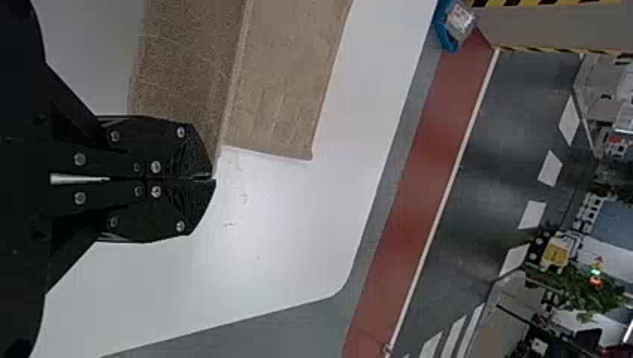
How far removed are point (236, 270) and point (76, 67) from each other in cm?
26.2

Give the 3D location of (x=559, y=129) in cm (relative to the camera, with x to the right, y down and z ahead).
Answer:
(422.1, -86.4, 570.2)

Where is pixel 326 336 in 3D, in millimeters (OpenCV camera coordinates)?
(34, 1097, 2229)

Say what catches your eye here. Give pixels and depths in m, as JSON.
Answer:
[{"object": "towel", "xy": [279, 82], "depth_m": 0.347}]

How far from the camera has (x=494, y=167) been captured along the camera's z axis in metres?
3.764

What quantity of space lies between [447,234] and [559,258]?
5.854m

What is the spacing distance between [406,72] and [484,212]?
405.5 cm

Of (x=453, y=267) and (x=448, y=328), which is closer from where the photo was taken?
(x=453, y=267)

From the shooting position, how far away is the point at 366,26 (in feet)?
1.373

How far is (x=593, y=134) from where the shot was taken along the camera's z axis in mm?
8573

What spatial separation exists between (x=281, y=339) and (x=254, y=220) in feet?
5.762

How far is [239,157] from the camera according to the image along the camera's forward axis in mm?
347

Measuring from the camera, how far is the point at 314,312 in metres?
2.031

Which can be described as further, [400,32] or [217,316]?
[400,32]

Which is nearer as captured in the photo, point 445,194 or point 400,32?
point 400,32

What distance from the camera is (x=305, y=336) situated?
2.052 meters

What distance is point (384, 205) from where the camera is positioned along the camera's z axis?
2217 mm

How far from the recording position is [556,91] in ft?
15.331
